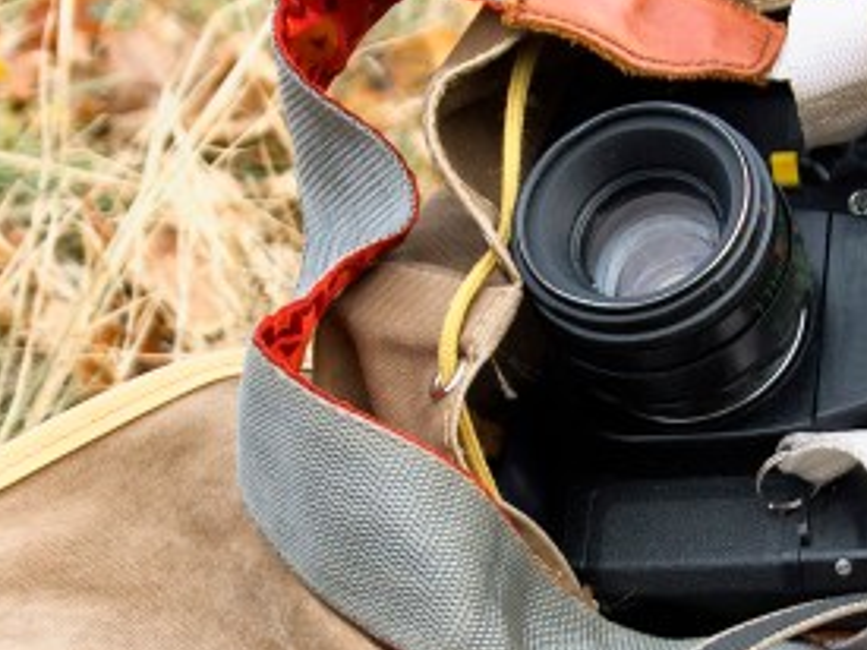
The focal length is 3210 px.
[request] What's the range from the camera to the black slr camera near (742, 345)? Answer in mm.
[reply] Approximately 699 millimetres.
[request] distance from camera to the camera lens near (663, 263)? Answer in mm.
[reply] About 726 millimetres from the camera.
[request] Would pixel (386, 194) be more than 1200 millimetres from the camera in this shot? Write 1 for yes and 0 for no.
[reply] 0
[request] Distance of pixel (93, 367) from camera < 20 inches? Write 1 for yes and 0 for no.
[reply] 0
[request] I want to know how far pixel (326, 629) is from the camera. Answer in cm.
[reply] Its depth is about 66.3 centimetres.
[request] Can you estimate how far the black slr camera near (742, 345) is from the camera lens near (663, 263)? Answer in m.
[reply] It comes to 0.037 metres.
